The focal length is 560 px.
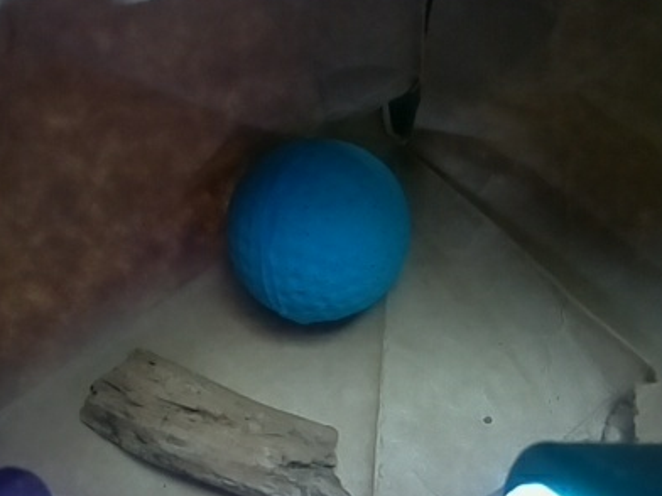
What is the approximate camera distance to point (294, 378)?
12.9 centimetres

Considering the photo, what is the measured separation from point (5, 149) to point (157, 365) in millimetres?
57

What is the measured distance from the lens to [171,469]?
4.45 inches

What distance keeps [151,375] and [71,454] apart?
2.7 centimetres

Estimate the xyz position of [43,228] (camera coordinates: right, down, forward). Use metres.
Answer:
(-0.065, -0.005, 0.120)

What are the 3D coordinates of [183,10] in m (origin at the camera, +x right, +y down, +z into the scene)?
(-0.027, -0.044, 0.103)

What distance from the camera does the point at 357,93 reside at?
0.428 ft

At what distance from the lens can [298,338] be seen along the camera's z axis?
135 millimetres

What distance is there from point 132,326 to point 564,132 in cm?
11.3

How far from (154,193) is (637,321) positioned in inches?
4.65

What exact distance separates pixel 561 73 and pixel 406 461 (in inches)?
3.44

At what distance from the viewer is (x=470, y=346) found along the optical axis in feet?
0.437

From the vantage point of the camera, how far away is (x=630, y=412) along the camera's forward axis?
0.410ft

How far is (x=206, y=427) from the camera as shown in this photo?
111mm

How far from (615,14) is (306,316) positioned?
0.082 m

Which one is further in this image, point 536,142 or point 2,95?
point 536,142

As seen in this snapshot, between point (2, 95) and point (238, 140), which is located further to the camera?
point (238, 140)

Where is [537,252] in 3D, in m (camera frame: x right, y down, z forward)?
(0.051, 0.001, 0.145)

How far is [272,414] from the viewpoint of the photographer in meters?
0.118

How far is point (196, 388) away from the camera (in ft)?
0.391
